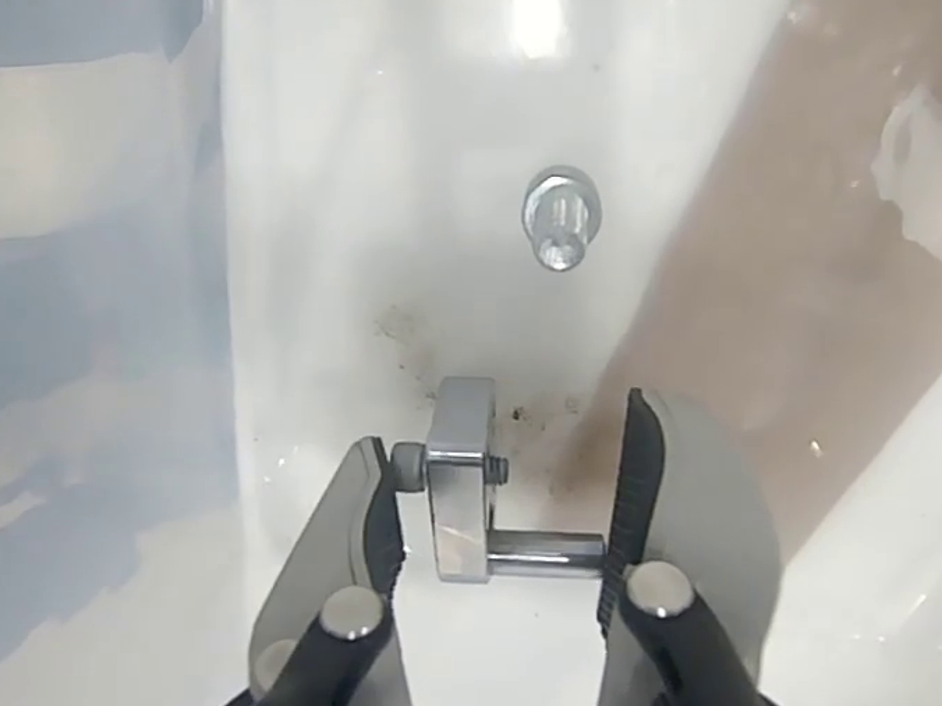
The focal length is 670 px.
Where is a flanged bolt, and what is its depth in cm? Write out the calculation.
Position in the image: (563, 212)
Edge pixels: (561, 166), (561, 270)
Size in the image = 270 - 166 = 104 px
True size ≈ 1.7 cm
Distance = focal length · true size / size in the image = 670 · 1.7 / 104 = 11.0 cm
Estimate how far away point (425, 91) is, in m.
0.100
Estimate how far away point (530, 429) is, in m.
0.140
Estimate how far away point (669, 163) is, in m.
0.106
